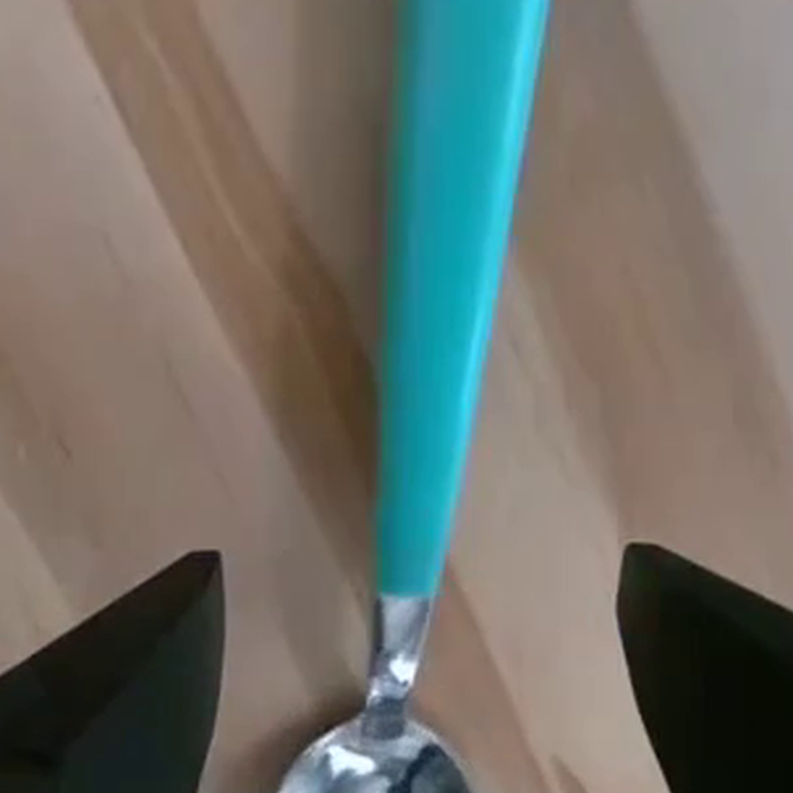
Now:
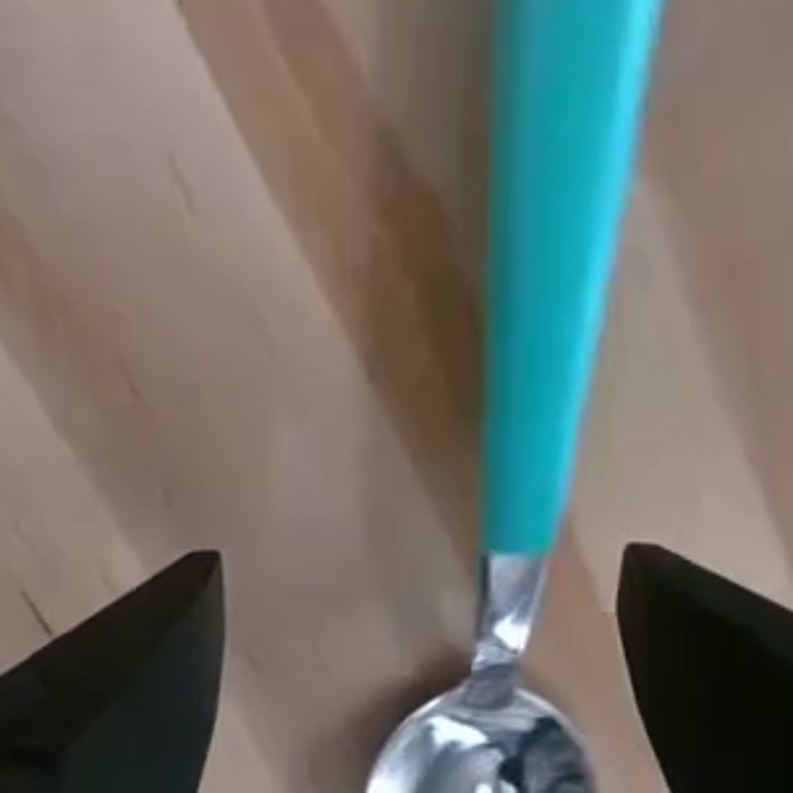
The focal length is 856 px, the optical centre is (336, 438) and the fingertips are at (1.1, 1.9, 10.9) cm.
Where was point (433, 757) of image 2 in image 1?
[330, 783]
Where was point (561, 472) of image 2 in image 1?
[444, 524]
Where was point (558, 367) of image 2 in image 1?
[445, 435]
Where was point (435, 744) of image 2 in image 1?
[332, 772]
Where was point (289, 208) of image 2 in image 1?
[211, 290]
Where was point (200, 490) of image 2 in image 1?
[124, 532]
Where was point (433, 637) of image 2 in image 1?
[330, 674]
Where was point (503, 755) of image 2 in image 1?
[392, 781]
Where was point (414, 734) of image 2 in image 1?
[313, 763]
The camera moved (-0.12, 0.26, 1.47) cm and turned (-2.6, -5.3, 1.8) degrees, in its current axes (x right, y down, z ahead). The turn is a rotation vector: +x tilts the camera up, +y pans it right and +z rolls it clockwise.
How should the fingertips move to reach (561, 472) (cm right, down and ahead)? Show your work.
Same point in image 1: (444, 524)
Lens distortion: small
Corrected for the turn = (444, 524) rotated by (2.6, 5.3, -1.8) degrees = (527, 481)
Parallax in x = 527 − 561 = -34 px
Pixels from centre = 527 − 336 = 191 px
Depth = (focal length × move right − pixels from centre × move ahead) ÷ parallax = (856 × (-0.12) − 191 × 1.47) ÷ (-34) = (-102.72 − 280.77) ÷ (-34) = -383.49 ÷ (-34) = 11.3 cm
Right of the camera = (x − centre x) × depth ÷ focal length = (561 − 336) × 11.3 ÷ 856 = 3.0 cm
Down from the camera = (y − centre y) × depth ÷ focal length = (472 − 438) × 11.3 ÷ 856 = 0.4 cm
From the fingertips = (right, down, depth) − fingertips = (3.0, 0.4, 11.3) − (1.1, 1.9, 10.9) = (1.9, -1.5, 0.4) cm
Between the fingers? maybe
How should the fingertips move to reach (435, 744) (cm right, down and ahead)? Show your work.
Same point in image 1: (332, 772)
Lens distortion: small
Corrected for the turn = (332, 772) rotated by (2.6, 5.3, -1.8) degrees = (421, 728)
Parallax in y = 728 − 744 = -16 px
Pixels from centre = 728 − 438 = 290 px
Depth = (focal length × move down − pixels from centre × move ahead) ÷ parallax = (856 × 0.26 − 290 × 1.47) ÷ (-16) = (222.56 − 426.3) ÷ (-16) = -203.74 ÷ (-16) = 12.7 cm
Right of the camera = (x − centre x) × depth ÷ focal length = (435 − 336) × 12.7 ÷ 856 = 1.5 cm
Down from the camera = (y − centre y) × depth ÷ focal length = (744 − 438) × 12.7 ÷ 856 = 4.5 cm
From the fingertips = (right, down, depth) − fingertips = (1.5, 4.5, 12.7) − (1.1, 1.9, 10.9) = (0.4, 2.6, 1.8) cm
Between the fingers? no
